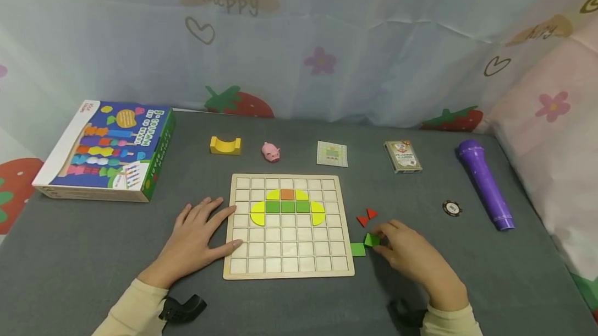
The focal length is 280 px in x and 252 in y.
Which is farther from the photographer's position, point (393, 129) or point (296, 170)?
point (393, 129)

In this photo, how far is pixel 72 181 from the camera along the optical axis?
18.33 inches

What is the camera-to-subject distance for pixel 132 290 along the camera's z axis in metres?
0.387

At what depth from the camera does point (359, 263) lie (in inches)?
19.88

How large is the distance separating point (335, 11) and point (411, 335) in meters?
0.591

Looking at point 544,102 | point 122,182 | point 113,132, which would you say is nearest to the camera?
point 122,182

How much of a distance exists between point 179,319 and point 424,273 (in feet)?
1.179

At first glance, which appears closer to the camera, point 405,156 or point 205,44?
point 205,44

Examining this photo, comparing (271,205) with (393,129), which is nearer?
(271,205)

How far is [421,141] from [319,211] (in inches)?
14.09

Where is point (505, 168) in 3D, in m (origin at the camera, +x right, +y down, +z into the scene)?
(0.493, 0.001, 0.683)

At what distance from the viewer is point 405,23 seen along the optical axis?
52.6 cm

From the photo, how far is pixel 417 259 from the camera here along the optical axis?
42.3 cm

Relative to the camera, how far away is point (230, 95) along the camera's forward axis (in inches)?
25.08

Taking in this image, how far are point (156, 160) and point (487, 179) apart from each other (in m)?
0.687

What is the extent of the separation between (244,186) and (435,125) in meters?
0.538

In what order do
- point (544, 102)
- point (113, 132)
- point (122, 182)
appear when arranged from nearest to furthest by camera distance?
1. point (122, 182)
2. point (113, 132)
3. point (544, 102)

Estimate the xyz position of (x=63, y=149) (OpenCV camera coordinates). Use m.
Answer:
(-0.423, -0.036, 0.499)

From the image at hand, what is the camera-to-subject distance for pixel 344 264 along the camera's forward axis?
0.499 metres

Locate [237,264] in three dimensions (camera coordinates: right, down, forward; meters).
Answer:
(-0.104, 0.180, 0.475)

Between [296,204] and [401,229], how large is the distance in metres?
0.195

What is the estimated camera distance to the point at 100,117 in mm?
550

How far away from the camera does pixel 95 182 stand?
0.472 meters
